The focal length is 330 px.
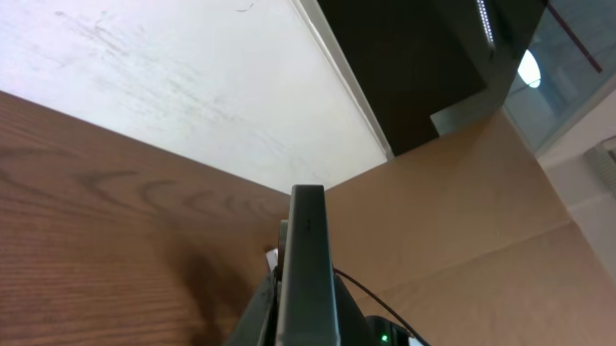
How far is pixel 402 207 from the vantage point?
1123 millimetres

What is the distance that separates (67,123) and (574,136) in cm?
269.0

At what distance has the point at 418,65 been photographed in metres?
0.750

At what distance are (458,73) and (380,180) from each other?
0.461m

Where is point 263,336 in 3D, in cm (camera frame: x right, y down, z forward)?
(-0.8, 3.1, 6.1)

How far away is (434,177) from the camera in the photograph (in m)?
1.103

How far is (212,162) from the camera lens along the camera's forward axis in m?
0.752

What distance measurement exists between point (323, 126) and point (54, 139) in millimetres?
508

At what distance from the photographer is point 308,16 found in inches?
18.63

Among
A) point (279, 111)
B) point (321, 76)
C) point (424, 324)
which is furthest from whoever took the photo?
point (424, 324)

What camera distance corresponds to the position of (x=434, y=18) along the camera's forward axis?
2.058ft

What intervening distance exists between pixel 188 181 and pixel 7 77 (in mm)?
324

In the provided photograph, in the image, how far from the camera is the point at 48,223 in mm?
381

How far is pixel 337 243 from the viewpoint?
1.190 m

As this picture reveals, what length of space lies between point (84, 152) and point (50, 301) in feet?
0.693

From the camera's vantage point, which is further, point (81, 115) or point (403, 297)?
point (403, 297)

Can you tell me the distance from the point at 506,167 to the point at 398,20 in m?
0.676

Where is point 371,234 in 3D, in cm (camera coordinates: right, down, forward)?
(22.5, 21.6, 114.6)

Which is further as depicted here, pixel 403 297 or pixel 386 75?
pixel 403 297

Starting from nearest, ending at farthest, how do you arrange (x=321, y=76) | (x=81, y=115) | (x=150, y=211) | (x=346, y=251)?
(x=81, y=115), (x=150, y=211), (x=321, y=76), (x=346, y=251)

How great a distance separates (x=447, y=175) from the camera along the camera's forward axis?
3.564ft

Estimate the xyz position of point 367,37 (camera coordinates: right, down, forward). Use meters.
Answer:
(0.113, -0.255, 0.614)
